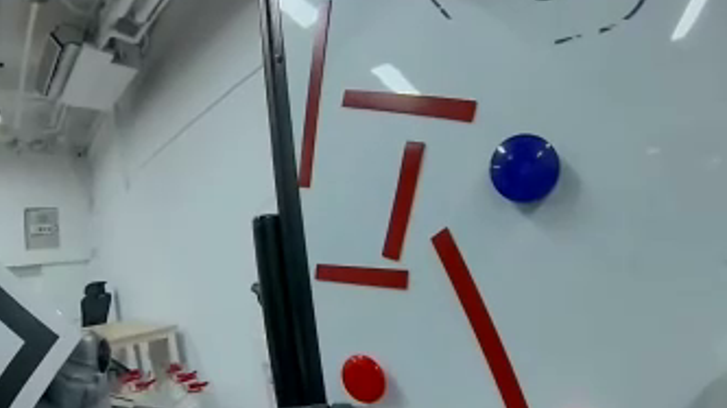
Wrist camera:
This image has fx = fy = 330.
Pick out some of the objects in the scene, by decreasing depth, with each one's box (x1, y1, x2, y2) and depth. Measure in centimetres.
- red magnetic strip: [314, 264, 408, 290], 18.8 cm
- red round magnet: [343, 353, 386, 404], 18.3 cm
- red magnetic strip: [382, 142, 426, 262], 16.7 cm
- red magnetic strip: [343, 89, 476, 122], 15.0 cm
- blue round magnet: [491, 133, 561, 203], 12.4 cm

